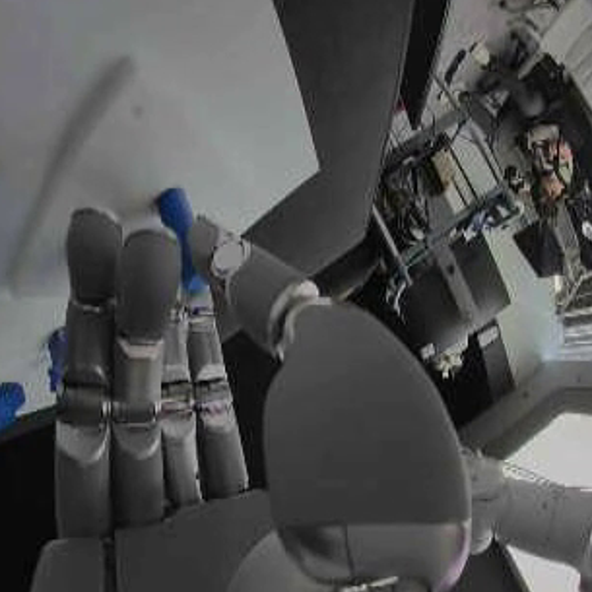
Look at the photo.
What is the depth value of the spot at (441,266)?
107.1 centimeters.

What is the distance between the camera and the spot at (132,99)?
7.4 centimeters.

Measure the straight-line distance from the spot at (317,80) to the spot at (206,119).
6.7 centimeters.

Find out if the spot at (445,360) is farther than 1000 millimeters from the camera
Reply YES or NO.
YES.

